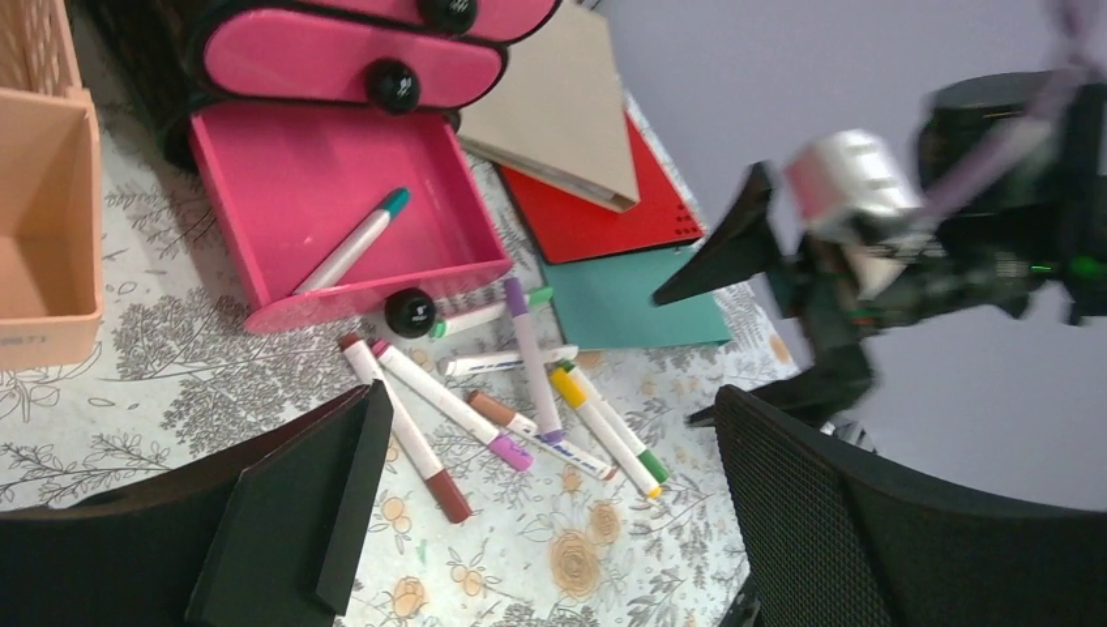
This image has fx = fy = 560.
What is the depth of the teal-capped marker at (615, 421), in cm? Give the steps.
Real size ~ 12.3 cm
Endpoints: (565, 361), (665, 479)
Apparent size = sqrt((665 - 565)**2 + (479 - 361)**2) = 155 px
Depth = focal length * real size / apparent size = 560 * 12.3 / 155 = 44.4 cm
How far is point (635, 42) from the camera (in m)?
0.825
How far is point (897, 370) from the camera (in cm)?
73.6
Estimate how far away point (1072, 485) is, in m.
0.660
